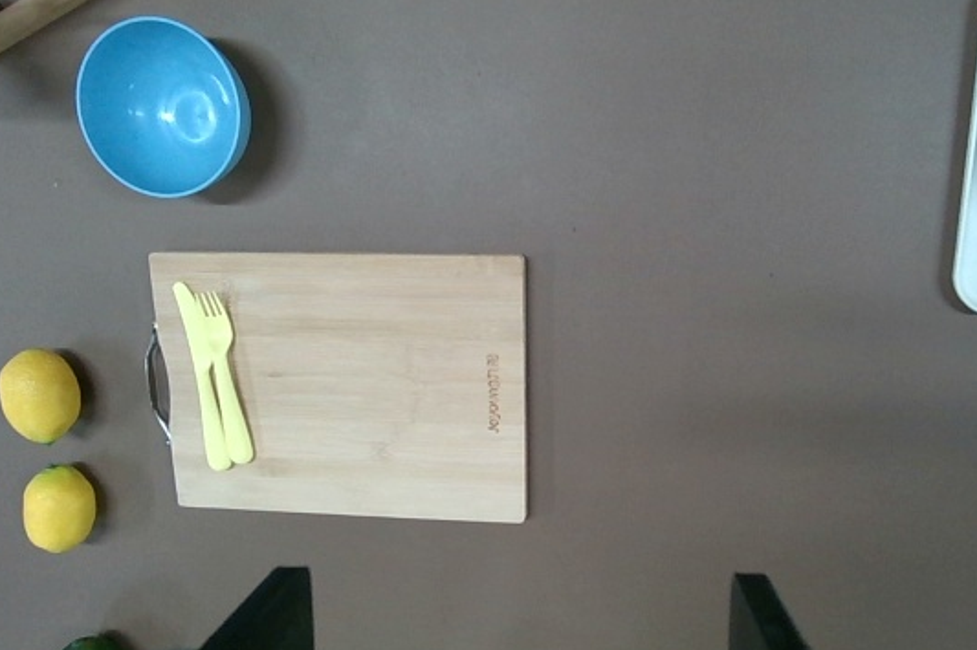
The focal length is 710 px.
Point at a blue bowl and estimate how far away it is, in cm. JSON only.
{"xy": [164, 112], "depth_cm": 58.3}
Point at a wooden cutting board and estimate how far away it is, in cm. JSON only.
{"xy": [380, 363], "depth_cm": 61.7}
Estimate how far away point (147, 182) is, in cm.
57.1
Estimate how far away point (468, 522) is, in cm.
65.4
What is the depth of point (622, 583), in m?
0.66
